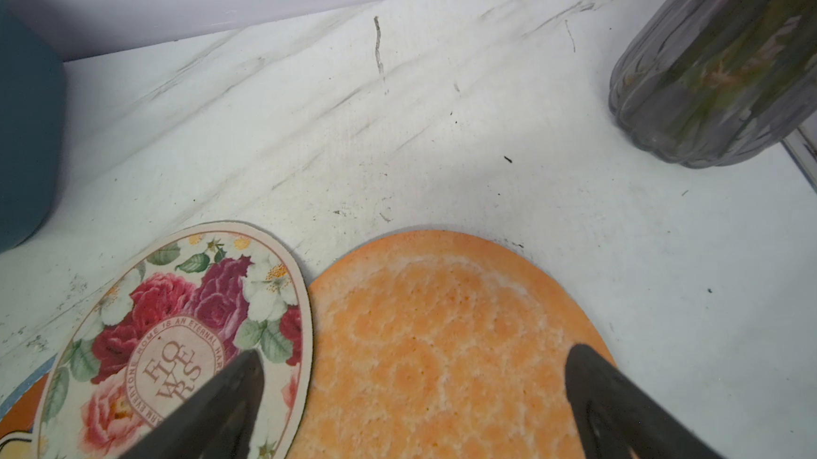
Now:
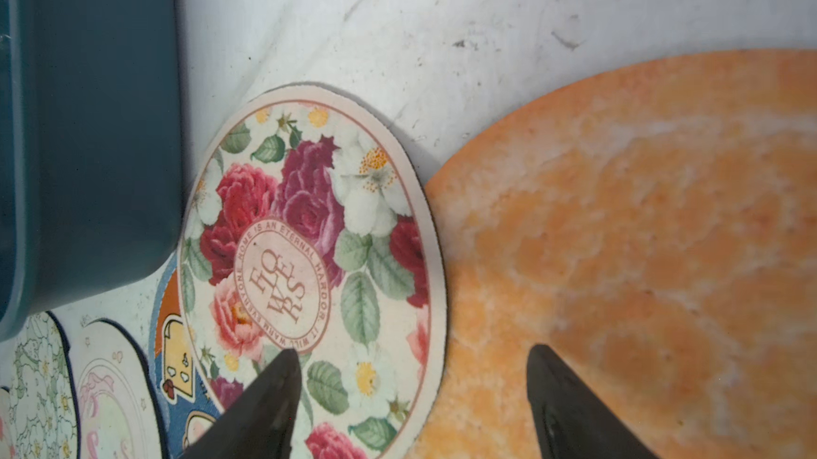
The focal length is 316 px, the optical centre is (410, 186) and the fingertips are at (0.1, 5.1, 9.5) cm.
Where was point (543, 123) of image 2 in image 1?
[372, 254]
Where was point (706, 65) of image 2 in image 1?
[432, 234]
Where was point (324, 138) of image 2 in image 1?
[243, 257]
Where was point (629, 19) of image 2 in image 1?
[409, 212]
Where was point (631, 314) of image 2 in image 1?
[407, 351]
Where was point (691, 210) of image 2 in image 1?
[429, 295]
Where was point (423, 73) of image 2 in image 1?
[315, 224]
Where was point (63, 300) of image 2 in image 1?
out of view
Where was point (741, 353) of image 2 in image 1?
[448, 363]
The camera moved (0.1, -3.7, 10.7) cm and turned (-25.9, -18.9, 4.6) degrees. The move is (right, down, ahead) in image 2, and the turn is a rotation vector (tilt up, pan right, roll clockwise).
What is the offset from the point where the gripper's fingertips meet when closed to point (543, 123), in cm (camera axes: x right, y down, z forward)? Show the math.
Same point in image 1: (372, 254)
Lens distortion: small
With the camera's turn undone = (372, 254) rotated by (25.9, 18.9, -4.6) degrees = (479, 106)
Shift in x = 479 - 543 = -64 px
Pixels from centre = 479 - 410 = 69 px
Depth = (focal length × move right - pixels from centre × move ahead) / shift = (316 × 0.1 - 69 × 10.7) / (-64) = (31.6 - 738.3) / (-64) = -706.7 / (-64) = 11.0 cm
Right of the camera ≈ 4.6 cm
Down from the camera ≈ -2.0 cm
Offset = (right, down, depth) - fingertips = (4.6, -2.0, 11.0) - (0.1, 5.1, 9.5) = (4.5, -7.1, 1.5) cm
Between the fingers? no
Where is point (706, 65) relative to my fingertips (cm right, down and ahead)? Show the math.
Same point in image 1: (432, 234)
Lens distortion: small
With the camera's turn undone = (432, 234) rotated by (25.9, 18.9, -4.6) degrees = (546, 77)
Shift in x = 546 - 706 = -160 px
Pixels from centre = 546 - 410 = 136 px
Depth = (focal length × move right - pixels from centre × move ahead) / shift = (316 × 0.1 - 136 × 10.7) / (-160) = (31.6 - 1455.2) / (-160) = -1423.6 / (-160) = 8.9 cm
Right of the camera ≈ 8.4 cm
Down from the camera ≈ -3.2 cm
Offset = (right, down, depth) - fingertips = (8.4, -3.2, 8.9) - (0.1, 5.1, 9.5) = (8.3, -8.3, -0.6) cm
Between the fingers? no
